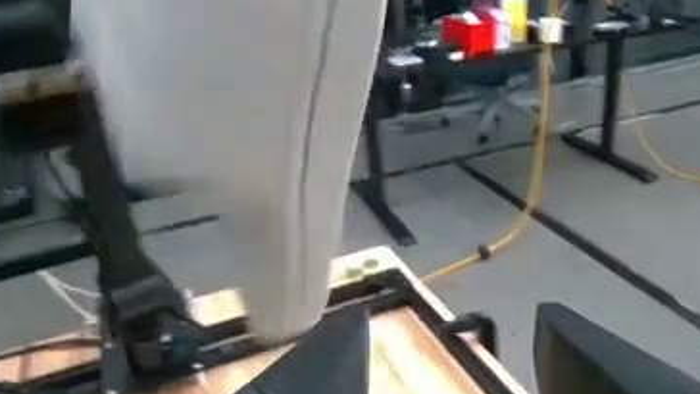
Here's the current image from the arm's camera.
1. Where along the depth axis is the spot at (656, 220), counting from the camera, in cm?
Approx. 295.7 cm
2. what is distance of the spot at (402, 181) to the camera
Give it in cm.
Approx. 369.8 cm
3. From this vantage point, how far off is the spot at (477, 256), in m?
Approx. 2.838 m
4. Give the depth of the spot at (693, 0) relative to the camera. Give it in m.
Approx. 5.028 m
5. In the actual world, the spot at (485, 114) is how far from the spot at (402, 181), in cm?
Approx. 114.9 cm
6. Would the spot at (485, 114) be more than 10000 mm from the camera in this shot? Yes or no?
No
